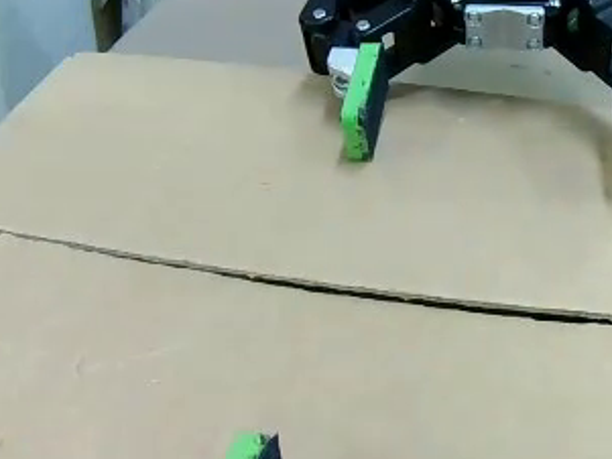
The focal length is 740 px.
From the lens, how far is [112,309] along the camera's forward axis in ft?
0.62

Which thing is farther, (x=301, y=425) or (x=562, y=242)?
(x=562, y=242)

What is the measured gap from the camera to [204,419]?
0.16 metres

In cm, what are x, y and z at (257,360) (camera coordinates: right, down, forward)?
(-1.2, 3.2, 17.7)

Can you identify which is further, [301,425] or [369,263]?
[369,263]

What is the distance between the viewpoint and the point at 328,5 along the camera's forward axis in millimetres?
269

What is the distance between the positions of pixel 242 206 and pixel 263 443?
0.11 meters

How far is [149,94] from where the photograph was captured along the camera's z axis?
280mm

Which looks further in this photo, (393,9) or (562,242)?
(393,9)

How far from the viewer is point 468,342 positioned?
0.18m

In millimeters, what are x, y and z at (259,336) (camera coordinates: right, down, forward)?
(-12, 27, 183)

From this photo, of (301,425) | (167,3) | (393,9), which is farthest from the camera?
(167,3)

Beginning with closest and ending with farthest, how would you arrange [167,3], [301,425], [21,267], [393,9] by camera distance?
[301,425], [21,267], [393,9], [167,3]

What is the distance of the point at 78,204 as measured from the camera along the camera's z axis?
8.76 inches

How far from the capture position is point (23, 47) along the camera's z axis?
1.91 meters

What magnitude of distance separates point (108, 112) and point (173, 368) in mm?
122

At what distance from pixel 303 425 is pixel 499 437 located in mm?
44

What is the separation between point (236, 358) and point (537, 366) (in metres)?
0.07

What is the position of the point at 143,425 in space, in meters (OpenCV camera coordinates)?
(-0.038, 0.044, 0.163)

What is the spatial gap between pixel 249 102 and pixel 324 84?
0.103 ft

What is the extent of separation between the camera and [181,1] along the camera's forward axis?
2.049 feet

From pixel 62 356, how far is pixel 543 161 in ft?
0.56

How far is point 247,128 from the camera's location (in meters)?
0.27
